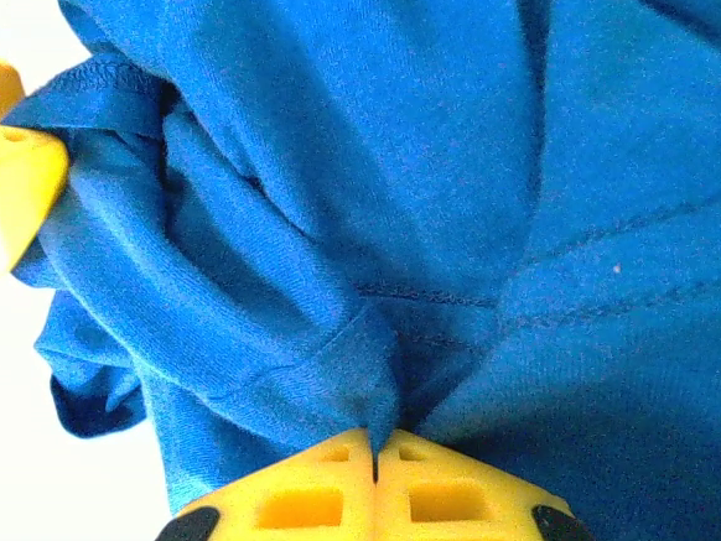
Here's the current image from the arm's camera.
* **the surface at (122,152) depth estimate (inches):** 5
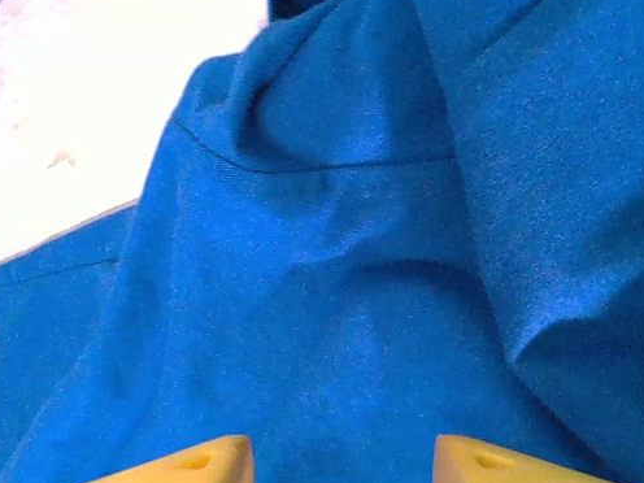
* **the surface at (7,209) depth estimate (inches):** 11
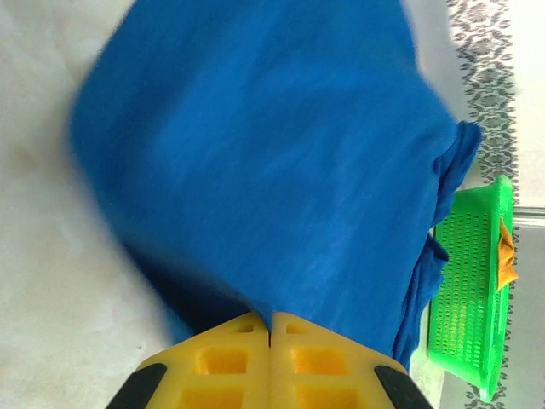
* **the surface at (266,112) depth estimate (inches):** 9
